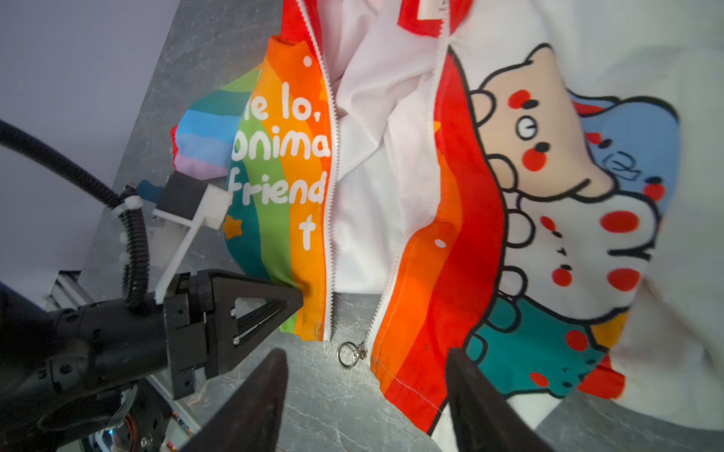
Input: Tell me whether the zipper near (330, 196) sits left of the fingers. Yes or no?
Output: yes
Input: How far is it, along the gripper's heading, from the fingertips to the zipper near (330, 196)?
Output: 17.0 centimeters
